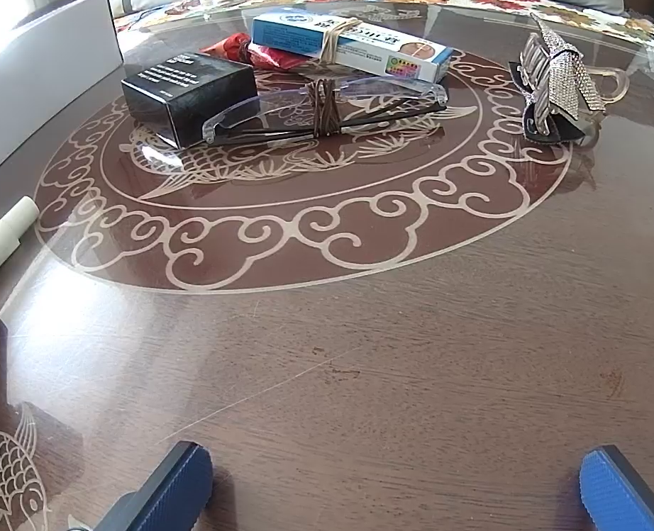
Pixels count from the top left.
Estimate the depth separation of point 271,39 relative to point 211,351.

approx. 14.9 centimetres

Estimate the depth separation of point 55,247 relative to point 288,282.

approx. 4.2 centimetres

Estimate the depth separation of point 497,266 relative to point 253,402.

approx. 2.8 centimetres

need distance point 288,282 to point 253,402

approx. 4.9 centimetres

